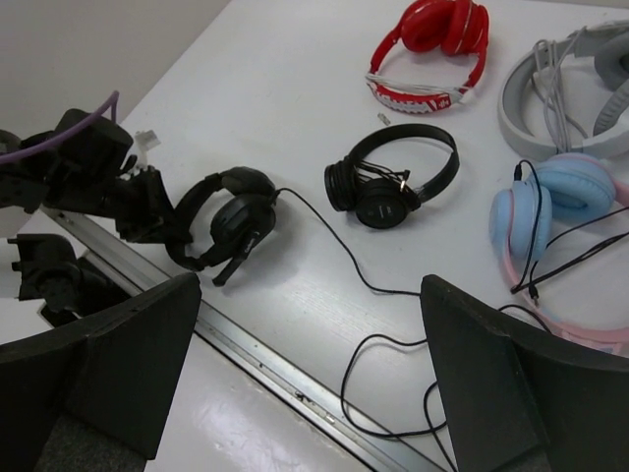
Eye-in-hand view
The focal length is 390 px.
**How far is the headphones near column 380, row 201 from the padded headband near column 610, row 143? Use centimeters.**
26.7 cm

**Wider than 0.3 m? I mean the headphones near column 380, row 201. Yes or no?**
no

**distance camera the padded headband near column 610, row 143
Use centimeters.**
43.3 cm

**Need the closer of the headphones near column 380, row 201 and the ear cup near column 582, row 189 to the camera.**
the ear cup

